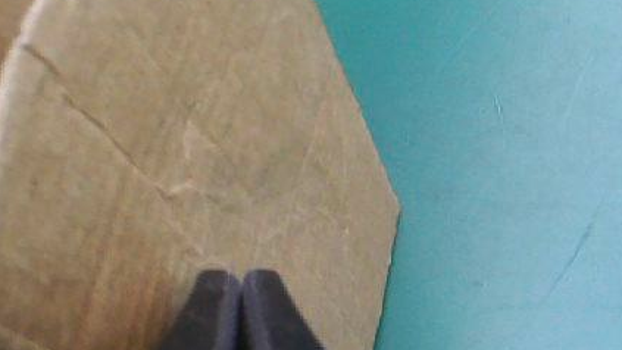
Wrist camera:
can u tell if the brown cardboard box at (58, 93) is left or right of gripper Left!
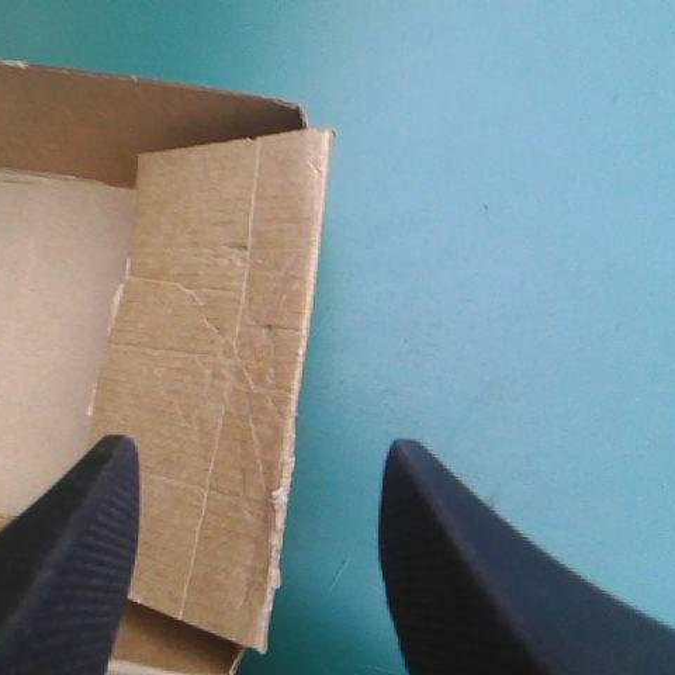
can u tell if the brown cardboard box at (58, 259) is left or right of gripper Left!
